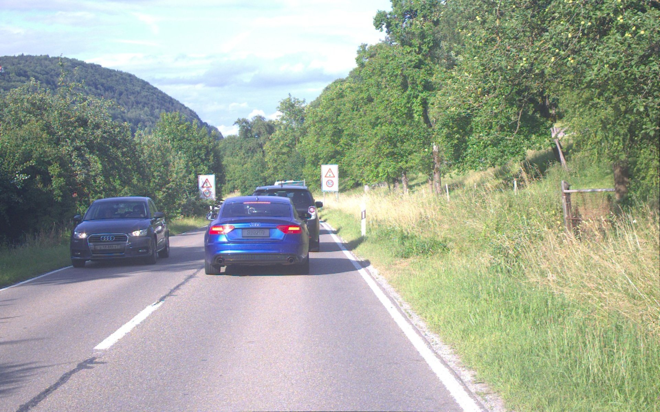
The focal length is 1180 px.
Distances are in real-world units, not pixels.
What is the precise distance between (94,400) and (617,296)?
5191 millimetres

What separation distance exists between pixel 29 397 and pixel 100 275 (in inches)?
524

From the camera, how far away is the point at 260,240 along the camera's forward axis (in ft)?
64.8

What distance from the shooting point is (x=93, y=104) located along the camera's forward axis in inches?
1832

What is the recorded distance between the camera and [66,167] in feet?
124

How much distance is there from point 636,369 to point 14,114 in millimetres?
39389

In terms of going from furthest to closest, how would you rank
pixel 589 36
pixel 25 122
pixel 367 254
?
pixel 25 122 → pixel 367 254 → pixel 589 36

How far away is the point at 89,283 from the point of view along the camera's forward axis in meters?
19.5

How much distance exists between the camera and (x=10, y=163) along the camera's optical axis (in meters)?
36.3

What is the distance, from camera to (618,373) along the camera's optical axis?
327 inches

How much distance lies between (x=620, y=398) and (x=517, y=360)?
168 centimetres

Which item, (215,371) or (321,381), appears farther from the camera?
(215,371)

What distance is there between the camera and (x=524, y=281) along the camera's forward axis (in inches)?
575

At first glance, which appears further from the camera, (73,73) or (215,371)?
(73,73)

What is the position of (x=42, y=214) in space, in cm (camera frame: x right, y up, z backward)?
(-925, -39, -3812)

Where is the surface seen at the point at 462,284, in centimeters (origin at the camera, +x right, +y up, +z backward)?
(179, -109, -1570)

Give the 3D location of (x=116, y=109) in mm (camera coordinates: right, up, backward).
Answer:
(-8153, 3556, -45431)

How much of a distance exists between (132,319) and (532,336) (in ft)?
16.5

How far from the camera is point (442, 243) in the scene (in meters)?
24.7

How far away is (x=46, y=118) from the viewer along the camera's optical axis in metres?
44.6

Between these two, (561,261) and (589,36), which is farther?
(561,261)

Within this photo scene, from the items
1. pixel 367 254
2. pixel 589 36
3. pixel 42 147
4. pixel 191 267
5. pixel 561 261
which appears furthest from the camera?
pixel 42 147

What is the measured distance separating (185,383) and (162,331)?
10.7 feet
